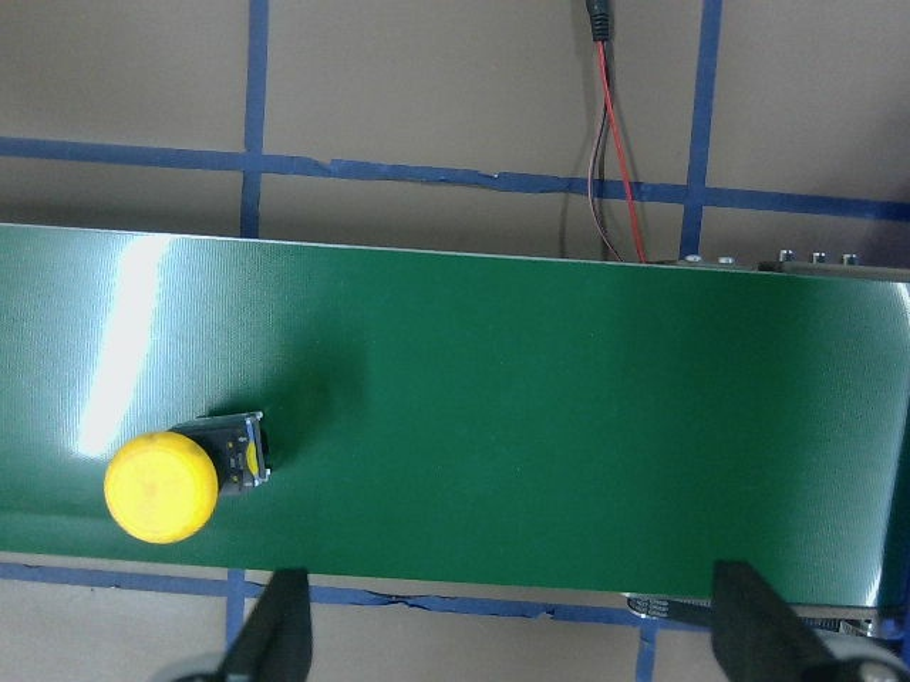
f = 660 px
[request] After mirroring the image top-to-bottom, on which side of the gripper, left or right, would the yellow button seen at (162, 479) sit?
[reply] Left.
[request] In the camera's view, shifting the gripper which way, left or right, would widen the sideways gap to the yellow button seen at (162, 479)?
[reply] Right.
